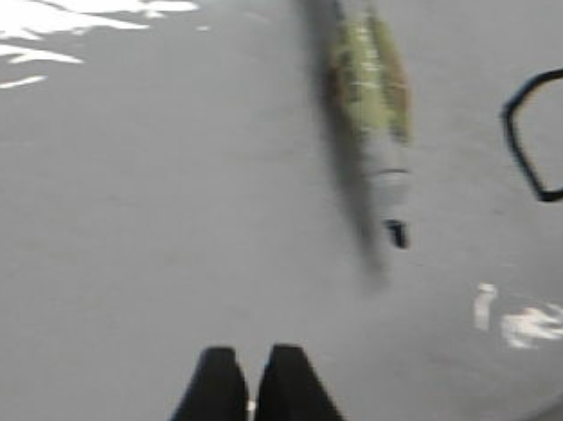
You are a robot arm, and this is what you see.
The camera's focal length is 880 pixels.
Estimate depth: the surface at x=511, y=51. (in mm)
Maybe 340 mm.
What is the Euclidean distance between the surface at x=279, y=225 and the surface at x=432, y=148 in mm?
About 66 mm.
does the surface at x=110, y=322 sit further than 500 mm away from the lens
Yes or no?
No.
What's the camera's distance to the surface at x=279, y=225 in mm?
About 292 mm.
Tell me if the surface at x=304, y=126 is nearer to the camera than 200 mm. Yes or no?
No.
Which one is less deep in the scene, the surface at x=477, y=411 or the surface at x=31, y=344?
The surface at x=31, y=344 is closer.
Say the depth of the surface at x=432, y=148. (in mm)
The depth is 318 mm.
